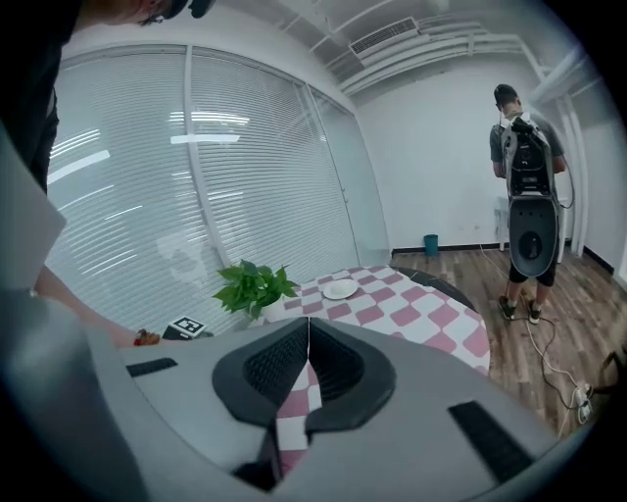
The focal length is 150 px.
- Compare the depth of point column 207, row 316 and point column 318, row 144. Which is farther?
- Point column 318, row 144 is further.
- Guess how far point column 195, row 223 is from the lens.
- I'd estimate 0.483 meters.
- Distance of point column 334, row 144 from the lens?
- About 1.216 meters from the camera.
- Quick one: point column 404, row 273 nearer the lens than point column 279, row 235?
- yes
- Under 0.27 meters from the camera, point column 223, row 150?
- no
